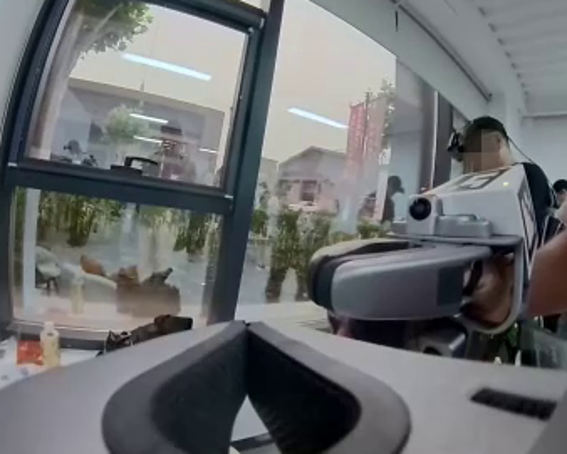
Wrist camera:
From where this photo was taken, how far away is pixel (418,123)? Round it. 1.77 metres
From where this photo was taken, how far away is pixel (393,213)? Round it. 1.75 metres
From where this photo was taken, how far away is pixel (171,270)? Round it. 1.02 metres
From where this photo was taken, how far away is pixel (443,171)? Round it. 1.98 metres
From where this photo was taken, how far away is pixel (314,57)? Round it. 1.15 metres
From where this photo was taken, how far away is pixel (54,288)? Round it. 0.78 metres
